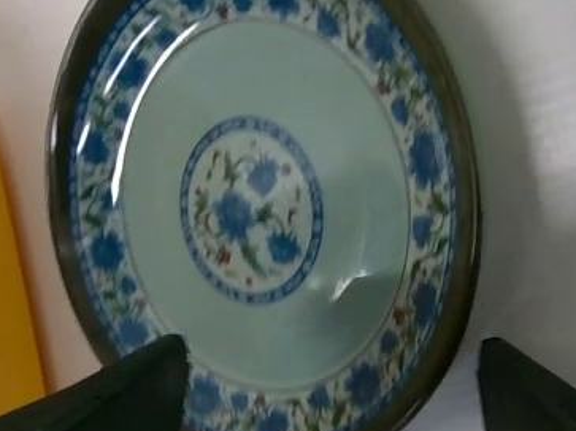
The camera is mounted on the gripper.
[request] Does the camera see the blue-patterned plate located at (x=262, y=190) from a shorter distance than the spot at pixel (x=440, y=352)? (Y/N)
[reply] N
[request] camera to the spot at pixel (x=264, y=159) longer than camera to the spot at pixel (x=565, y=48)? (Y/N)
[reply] Y
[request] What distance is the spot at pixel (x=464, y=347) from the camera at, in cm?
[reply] Somewhere near 14.7 cm.
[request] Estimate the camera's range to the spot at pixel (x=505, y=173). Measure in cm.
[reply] Looks like 13.8 cm.
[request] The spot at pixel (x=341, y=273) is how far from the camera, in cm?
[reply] Close to 16.7 cm.
